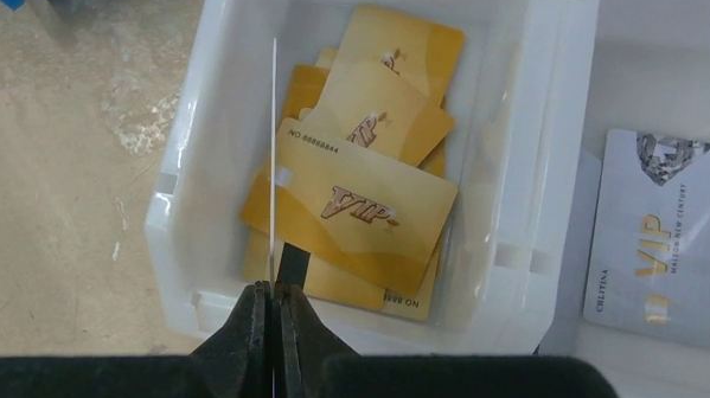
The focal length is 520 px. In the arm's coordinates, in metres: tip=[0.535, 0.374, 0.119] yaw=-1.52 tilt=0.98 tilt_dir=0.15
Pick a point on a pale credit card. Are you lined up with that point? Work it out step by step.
Pale credit card: at (665, 228)
Spot straight below the gripper: (304, 306)
Gap right in the image ≈ 0.158 m
Gap up in the image ≈ 0.030 m
Image right, in the arm's axes = (cos(yaw), sin(yaw)) = (cos(-1.52), sin(-1.52)) = (0.051, -0.999)
Image up, in the arm's axes = (-sin(yaw), cos(yaw)) = (0.999, 0.051)
Move = gap right × image right + gap up × image up = 0.158 × (0.051, -0.999) + 0.030 × (0.999, 0.051) = (0.038, -0.156) m
Goal = tip + move = (0.535, 0.374) + (0.038, -0.156) = (0.573, 0.218) m
Length of the move = √(0.038² + (-0.156)²) = 0.161 m
Lined up (within 0.02 m)? 0.161 ≥ 0.02, so no
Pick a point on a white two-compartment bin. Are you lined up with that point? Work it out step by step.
White two-compartment bin: at (574, 42)
Spot straight below the gripper: (304, 306)
Gap right in the image ≈ 0.096 m
Gap up in the image ≈ 0.081 m
Image right, in the arm's axes = (cos(yaw), sin(yaw)) = (cos(-1.52), sin(-1.52)) = (0.051, -0.999)
Image up, in the arm's axes = (-sin(yaw), cos(yaw)) = (0.999, 0.051)
Move = gap right × image right + gap up × image up = 0.096 × (0.051, -0.999) + 0.081 × (0.999, 0.051) = (0.086, -0.092) m
Goal = tip + move = (0.535, 0.374) + (0.086, -0.092) = (0.621, 0.282) m
Length of the move = √(0.086² + (-0.092)²) = 0.126 m
Lined up (within 0.02 m)? 0.126 ≥ 0.02, so no
